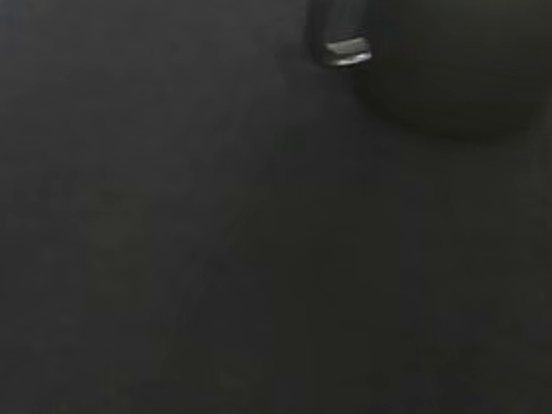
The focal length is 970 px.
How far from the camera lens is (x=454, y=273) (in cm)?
37.8

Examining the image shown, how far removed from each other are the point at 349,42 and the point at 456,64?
48mm

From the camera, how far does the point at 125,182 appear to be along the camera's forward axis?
394mm

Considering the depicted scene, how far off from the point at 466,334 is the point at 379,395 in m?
0.044

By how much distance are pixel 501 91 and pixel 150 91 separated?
0.151m

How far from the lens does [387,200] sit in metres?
0.402

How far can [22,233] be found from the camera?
1.206 ft

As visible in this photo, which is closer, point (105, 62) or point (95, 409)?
point (95, 409)

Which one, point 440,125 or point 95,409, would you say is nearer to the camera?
point 95,409

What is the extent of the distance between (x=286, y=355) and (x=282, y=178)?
0.297 feet

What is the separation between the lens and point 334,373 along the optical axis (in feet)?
1.110

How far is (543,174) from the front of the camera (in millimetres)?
422

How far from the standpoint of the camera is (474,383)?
0.343 metres

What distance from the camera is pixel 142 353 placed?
334 mm

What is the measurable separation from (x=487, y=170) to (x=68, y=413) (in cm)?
20.7

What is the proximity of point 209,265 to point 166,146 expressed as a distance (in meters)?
0.069

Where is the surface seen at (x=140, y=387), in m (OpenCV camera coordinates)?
(-0.045, 0.061, 0.324)

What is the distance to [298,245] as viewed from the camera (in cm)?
38.0

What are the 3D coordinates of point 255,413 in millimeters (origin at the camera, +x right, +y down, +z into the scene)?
(-7, 69, 322)

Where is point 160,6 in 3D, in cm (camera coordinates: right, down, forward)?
(-5.8, -10.0, 48.5)
